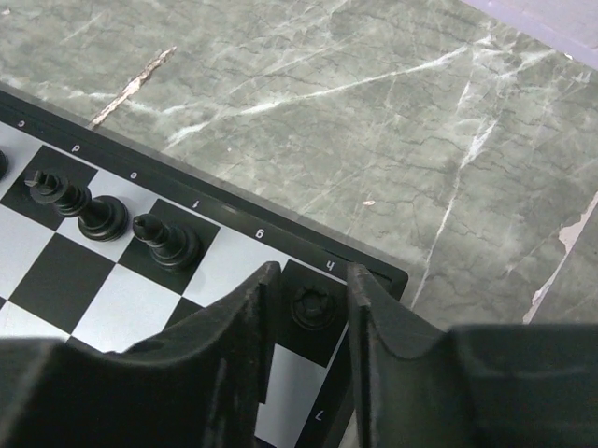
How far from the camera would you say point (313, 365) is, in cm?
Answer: Roughly 15.2 cm.
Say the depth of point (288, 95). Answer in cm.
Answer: Roughly 20.9 cm.
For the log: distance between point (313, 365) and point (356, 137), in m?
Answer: Roughly 0.109 m.
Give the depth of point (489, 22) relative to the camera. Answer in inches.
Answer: Roughly 8.4 in.
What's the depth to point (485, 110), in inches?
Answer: Roughly 7.7 in.
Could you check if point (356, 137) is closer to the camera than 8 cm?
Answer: No.
